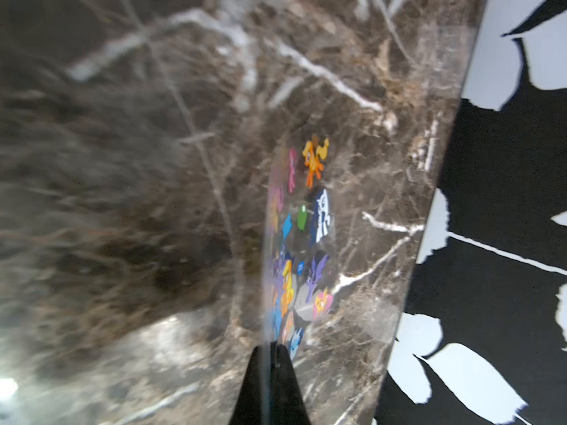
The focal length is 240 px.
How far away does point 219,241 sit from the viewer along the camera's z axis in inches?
3.79

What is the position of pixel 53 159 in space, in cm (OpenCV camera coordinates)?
(-5.9, -1.3, 5.7)

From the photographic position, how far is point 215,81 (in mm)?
80

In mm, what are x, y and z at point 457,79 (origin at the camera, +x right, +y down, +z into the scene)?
(143, -103, 211)

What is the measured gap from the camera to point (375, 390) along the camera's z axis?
28.7 cm

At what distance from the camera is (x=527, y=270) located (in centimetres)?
27.8

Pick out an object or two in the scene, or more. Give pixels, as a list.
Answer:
- held clear sheet (301, 221)

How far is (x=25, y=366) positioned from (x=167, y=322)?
0.131 feet

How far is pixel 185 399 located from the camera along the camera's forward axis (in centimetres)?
10.4

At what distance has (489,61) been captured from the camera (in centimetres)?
28.0

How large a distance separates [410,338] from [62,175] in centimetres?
44.2

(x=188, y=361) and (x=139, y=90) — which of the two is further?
(x=188, y=361)

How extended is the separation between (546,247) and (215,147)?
35.2cm

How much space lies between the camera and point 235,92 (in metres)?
0.09

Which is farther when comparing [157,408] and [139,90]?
[157,408]

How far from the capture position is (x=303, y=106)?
0.356 ft

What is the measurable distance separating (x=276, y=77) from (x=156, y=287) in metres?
0.09

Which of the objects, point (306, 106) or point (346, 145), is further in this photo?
point (346, 145)
